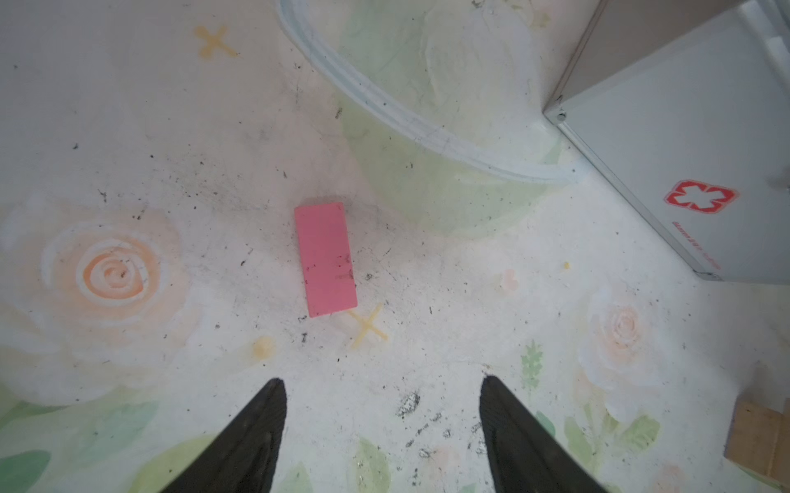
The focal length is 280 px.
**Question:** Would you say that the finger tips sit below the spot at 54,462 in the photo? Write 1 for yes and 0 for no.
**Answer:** 0.

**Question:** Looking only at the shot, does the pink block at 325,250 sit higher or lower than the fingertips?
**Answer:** The pink block at 325,250 is higher in the shot.

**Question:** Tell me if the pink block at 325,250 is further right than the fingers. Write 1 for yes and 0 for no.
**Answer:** 0

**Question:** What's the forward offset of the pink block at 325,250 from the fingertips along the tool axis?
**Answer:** Around 8.1cm to go.

